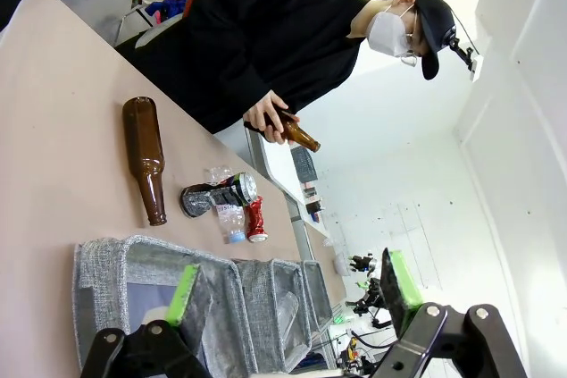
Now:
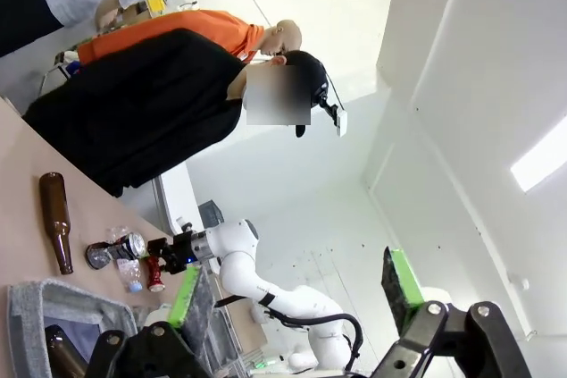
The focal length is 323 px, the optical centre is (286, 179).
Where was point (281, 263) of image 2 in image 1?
[366, 214]
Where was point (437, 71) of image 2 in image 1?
[541, 23]
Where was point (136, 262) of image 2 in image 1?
[240, 208]
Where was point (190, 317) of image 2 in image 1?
on the gripper
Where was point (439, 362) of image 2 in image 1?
hidden
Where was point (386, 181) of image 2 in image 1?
[479, 137]
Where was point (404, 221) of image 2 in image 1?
[496, 180]
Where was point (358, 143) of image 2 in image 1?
[454, 94]
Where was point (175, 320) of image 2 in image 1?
on the gripper
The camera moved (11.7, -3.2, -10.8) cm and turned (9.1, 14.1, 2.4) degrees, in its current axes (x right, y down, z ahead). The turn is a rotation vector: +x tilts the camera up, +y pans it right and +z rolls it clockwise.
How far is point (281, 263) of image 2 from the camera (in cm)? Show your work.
Same point in image 1: (366, 214)
Lens distortion: small
With the camera's turn undone = (366, 214) rotated by (-9.1, -14.1, -2.4) degrees = (288, 264)
Parallax in x = 288 - 281 = 7 px, too small to triangulate
Estimated depth ≈ 395.8 cm
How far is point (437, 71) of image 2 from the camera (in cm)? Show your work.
Same point in image 1: (541, 23)
Lens distortion: too large to triangulate
Estimated depth ≈ 189.3 cm
